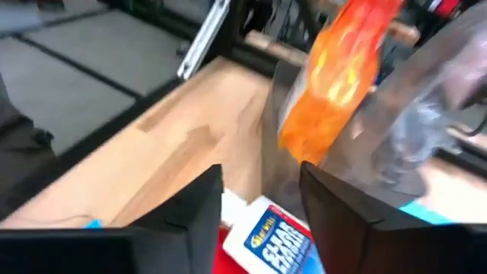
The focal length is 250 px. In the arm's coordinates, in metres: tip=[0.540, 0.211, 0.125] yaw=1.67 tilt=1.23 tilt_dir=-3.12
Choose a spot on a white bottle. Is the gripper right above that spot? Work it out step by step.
White bottle: at (270, 236)
Going straight down, the gripper lands: below the image
Error right in the image ≈ 0.037 m
Error up in the image ≈ 0.029 m
Image right, in the arm's axes = (cos(yaw), sin(yaw)) = (cos(1.67), sin(1.67)) = (-0.099, 0.995)
Image up, in the arm's axes = (-sin(yaw), cos(yaw)) = (-0.995, -0.099)
Move = error right * image right + error up * image up = 0.037 * (-0.099, 0.995) + 0.029 * (-0.995, -0.099) = (-0.033, 0.034) m
Goal = tip + move = (0.540, 0.211) + (-0.033, 0.034) = (0.507, 0.245) m
Distance to move = sqrt((-0.033)^2 + 0.034^2) = 0.047 m
Lined up (within 0.02 m)? 0.047 >= 0.02, so no
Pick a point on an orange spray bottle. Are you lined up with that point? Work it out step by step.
Orange spray bottle: at (342, 68)
Going straight down, the gripper lands: below the image
Error right in the image ≈ 0.077 m
Error up in the image ≈ 0.131 m
Image right, in the arm's axes = (cos(yaw), sin(yaw)) = (cos(1.67), sin(1.67)) = (-0.099, 0.995)
Image up, in the arm's axes = (-sin(yaw), cos(yaw)) = (-0.995, -0.099)
Move = error right * image right + error up * image up = 0.077 * (-0.099, 0.995) + 0.131 * (-0.995, -0.099) = (-0.138, 0.064) m
Goal = tip + move = (0.540, 0.211) + (-0.138, 0.064) = (0.402, 0.275) m
Distance to move = sqrt((-0.138)^2 + 0.064^2) = 0.152 m
Lined up (within 0.02 m)? 0.152 >= 0.02, so no
